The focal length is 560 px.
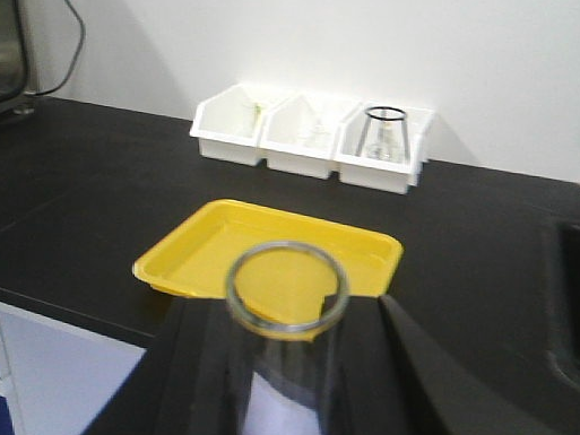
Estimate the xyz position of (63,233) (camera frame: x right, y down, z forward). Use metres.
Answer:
(-0.365, 0.025, 0.902)

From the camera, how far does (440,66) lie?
115.2 centimetres

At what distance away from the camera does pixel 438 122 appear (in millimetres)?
1204

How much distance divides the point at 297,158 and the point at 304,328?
1023 mm

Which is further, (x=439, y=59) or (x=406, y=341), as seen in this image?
(x=439, y=59)

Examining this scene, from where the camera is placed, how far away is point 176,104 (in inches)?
55.94

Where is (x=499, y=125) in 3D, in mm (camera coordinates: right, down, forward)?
(431, -190, 1163)

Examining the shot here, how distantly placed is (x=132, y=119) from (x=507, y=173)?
901mm

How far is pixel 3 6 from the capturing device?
4.199ft

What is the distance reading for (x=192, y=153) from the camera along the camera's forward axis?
4.029 ft

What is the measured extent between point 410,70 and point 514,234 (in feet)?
1.389

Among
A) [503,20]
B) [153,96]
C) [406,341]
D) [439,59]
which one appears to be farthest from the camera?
[153,96]

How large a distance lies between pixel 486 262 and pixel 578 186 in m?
0.399

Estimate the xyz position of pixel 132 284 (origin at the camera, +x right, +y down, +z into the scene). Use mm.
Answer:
(-219, 93, 784)

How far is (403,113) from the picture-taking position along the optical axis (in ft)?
3.661

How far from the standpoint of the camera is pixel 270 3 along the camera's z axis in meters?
1.219

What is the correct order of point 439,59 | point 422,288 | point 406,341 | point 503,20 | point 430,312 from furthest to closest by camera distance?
point 439,59 → point 503,20 → point 422,288 → point 430,312 → point 406,341

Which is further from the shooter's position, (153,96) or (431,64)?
(153,96)

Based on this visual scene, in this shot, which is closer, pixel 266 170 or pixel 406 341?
pixel 406 341

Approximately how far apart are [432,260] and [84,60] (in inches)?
42.56

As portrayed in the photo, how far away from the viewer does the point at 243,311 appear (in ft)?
0.341

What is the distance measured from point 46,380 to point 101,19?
0.919m

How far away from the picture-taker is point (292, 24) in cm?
122.3
